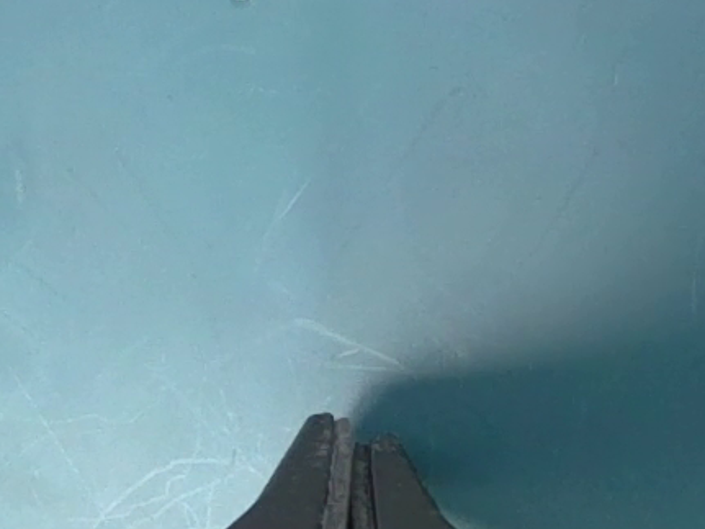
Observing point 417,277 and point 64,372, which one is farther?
point 64,372

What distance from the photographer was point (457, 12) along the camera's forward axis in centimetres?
14.8

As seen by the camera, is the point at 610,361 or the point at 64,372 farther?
the point at 64,372

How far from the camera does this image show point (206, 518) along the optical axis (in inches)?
6.87

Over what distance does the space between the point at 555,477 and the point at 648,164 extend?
0.046 meters

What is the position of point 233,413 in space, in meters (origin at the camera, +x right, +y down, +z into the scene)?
(-0.019, 0.024, 0.170)

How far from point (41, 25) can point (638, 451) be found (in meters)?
0.117

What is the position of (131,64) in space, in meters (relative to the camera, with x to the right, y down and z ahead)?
(-0.035, -0.032, 0.171)

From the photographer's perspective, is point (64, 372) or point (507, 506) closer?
point (507, 506)

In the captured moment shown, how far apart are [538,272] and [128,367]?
2.86 inches

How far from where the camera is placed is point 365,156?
156mm

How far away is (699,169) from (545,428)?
4.2cm

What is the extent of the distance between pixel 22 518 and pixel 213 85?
0.282 feet

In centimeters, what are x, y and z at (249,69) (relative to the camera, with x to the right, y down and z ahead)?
(-1.6, -2.9, 16.2)

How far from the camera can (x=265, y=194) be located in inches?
6.45

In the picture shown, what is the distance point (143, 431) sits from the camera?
178mm

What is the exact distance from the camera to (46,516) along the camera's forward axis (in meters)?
0.187

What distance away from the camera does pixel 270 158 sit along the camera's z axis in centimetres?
16.2

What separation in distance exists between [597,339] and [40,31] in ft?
0.341

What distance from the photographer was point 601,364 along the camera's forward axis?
0.144m

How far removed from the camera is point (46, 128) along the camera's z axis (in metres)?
0.179
